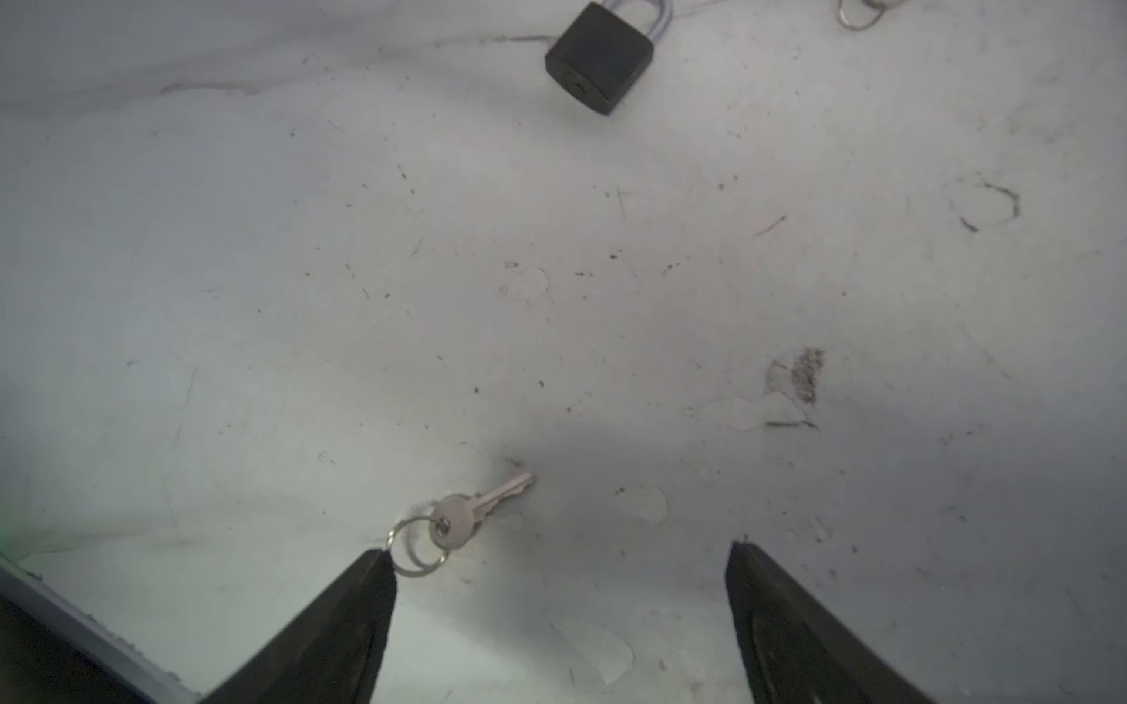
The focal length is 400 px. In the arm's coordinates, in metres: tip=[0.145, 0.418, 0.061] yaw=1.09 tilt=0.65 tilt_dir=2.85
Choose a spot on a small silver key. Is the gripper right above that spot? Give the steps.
Small silver key: at (459, 511)
Where the gripper would land: (570, 518)
Gap right in the image ≈ -0.038 m
Gap up in the image ≈ 0.002 m
Image right, in the arm's axes = (cos(yaw), sin(yaw)) = (cos(1.09), sin(1.09)) = (0.462, 0.887)
Image up, in the arm's axes = (-sin(yaw), cos(yaw)) = (-0.887, 0.462)
Move = gap right × image right + gap up × image up = -0.038 × (0.462, 0.887) + 0.002 × (-0.887, 0.462) = (-0.019, -0.033) m
Goal = tip + move = (0.145, 0.418) + (-0.019, -0.033) = (0.126, 0.385) m
Distance to move = √((-0.019)² + (-0.033)²) = 0.038 m
Lined up (within 0.02 m)? 0.038 ≥ 0.02, so no
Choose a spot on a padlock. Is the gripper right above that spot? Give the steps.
Padlock: at (596, 60)
Where the gripper would land: (570, 518)
Gap right in the image ≈ 0.013 m
Gap up in the image ≈ 0.156 m
Image right, in the arm's axes = (cos(yaw), sin(yaw)) = (cos(1.09), sin(1.09)) = (0.462, 0.887)
Image up, in the arm's axes = (-sin(yaw), cos(yaw)) = (-0.887, 0.462)
Move = gap right × image right + gap up × image up = 0.013 × (0.462, 0.887) + 0.156 × (-0.887, 0.462) = (-0.132, 0.084) m
Goal = tip + move = (0.145, 0.418) + (-0.132, 0.084) = (0.013, 0.502) m
Distance to move = √((-0.132)² + 0.084²) = 0.156 m
Lined up (within 0.02 m)? 0.156 ≥ 0.02, so no
